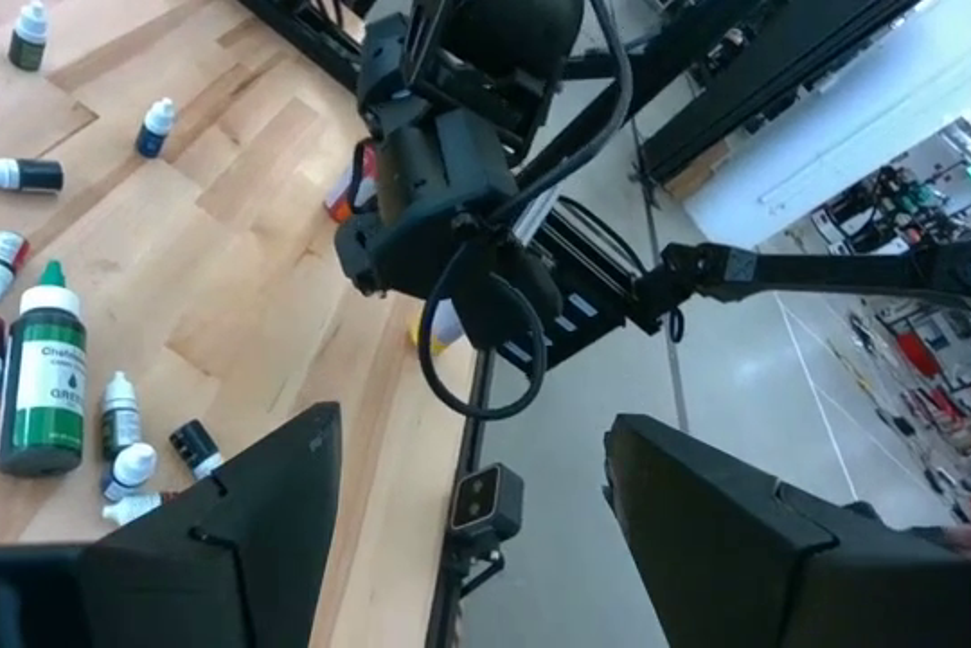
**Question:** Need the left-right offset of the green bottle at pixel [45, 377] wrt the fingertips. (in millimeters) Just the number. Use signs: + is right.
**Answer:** -193

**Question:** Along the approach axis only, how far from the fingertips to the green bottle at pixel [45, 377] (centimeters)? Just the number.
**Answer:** 15.5

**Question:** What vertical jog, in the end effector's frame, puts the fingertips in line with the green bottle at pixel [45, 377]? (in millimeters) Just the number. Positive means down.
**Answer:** 59

